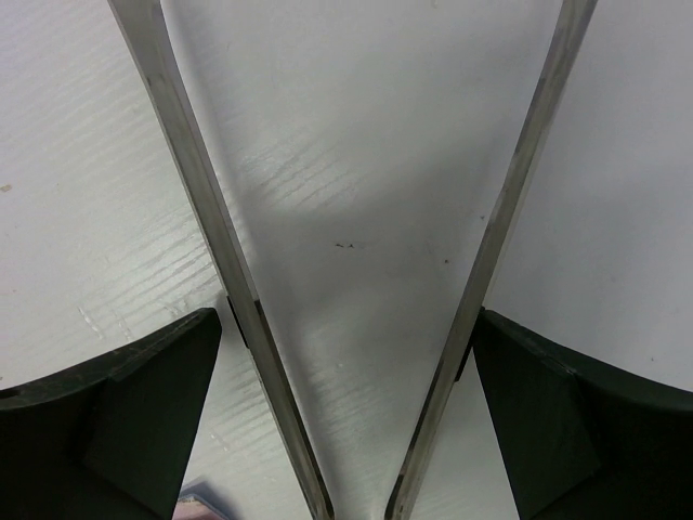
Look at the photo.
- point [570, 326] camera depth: 149 millimeters.
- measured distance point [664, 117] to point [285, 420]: 165 millimeters.
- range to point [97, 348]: 158 millimeters.
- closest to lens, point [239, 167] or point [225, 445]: Point [239, 167].
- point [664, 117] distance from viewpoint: 134 millimeters.
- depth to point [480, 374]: 140 millimeters.
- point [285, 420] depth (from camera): 161 millimeters.
